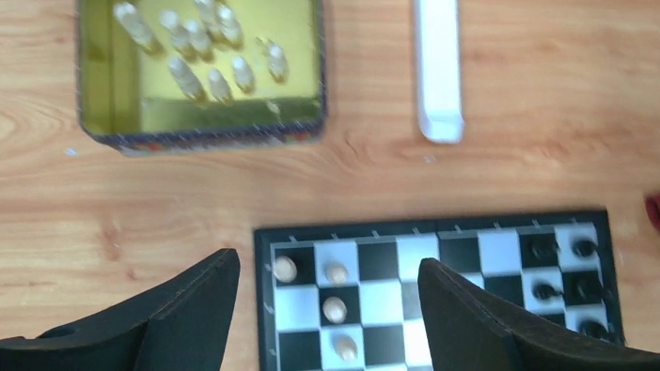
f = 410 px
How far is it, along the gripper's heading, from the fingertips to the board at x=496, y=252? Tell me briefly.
Still 10.0 centimetres.
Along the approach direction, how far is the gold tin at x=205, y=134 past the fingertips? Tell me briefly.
Around 14.0 centimetres to go.
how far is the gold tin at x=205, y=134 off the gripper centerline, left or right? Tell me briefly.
Looks like 8.8 centimetres to the left.
